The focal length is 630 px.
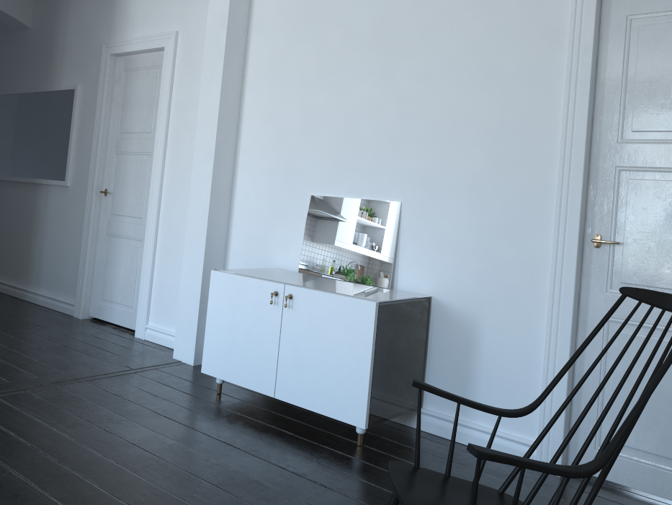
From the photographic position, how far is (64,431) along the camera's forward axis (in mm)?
3112

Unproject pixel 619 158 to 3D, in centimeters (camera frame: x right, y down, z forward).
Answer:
(136, -45, 301)

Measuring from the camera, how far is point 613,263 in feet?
9.98

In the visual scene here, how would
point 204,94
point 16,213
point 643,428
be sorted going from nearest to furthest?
point 643,428 < point 204,94 < point 16,213

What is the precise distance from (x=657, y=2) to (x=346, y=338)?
220cm

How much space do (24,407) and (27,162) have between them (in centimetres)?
373

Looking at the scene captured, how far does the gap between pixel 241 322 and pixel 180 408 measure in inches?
22.0

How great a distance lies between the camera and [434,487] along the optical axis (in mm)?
1960

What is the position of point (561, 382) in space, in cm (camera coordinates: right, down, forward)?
(108, 62, 312)

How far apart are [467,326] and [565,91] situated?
51.8 inches

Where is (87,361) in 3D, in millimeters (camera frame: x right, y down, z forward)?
(-1658, 721, 4341)

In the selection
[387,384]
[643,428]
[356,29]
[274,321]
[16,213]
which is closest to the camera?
[643,428]

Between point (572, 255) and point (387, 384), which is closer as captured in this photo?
point (572, 255)

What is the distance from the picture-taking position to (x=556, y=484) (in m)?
3.04

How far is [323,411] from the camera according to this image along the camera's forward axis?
3.32 metres

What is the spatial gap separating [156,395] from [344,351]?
1246mm

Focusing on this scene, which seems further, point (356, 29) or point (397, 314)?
point (397, 314)

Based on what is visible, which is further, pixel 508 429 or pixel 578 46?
pixel 508 429

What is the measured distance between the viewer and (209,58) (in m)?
4.43

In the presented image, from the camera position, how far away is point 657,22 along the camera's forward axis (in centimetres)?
290

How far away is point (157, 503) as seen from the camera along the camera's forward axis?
2.51 m

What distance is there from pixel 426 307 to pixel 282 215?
639 centimetres

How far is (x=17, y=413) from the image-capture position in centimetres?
329
